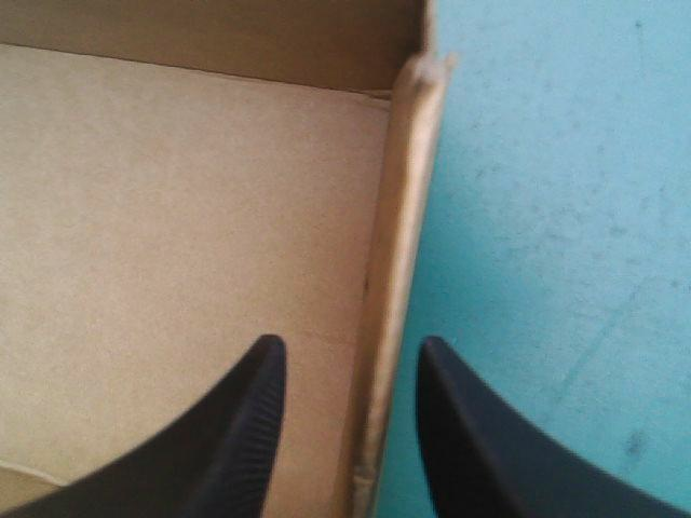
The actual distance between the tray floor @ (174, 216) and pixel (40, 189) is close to 0.058m.
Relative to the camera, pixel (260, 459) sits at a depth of 0.097m.
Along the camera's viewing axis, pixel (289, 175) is 0.204m out.
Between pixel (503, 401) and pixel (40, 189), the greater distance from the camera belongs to pixel (40, 189).
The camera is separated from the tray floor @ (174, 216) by 0.212m.
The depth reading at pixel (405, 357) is 0.203m.
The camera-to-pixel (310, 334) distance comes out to 0.207m.
